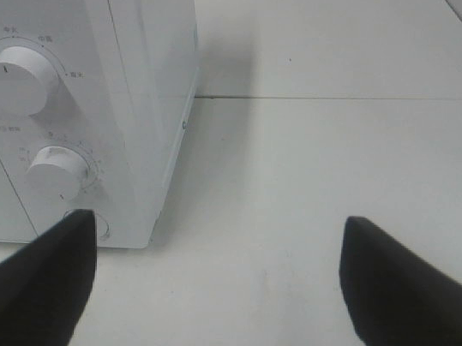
The round button at pixel (21,79) appears at a camera distance of 9.4 inches.
Moving straight along its axis, the tool tip reaches the level of the microwave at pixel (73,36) after 6.0 inches.
The sideways correction needed to align the end effector with the microwave is 3.4 inches left.
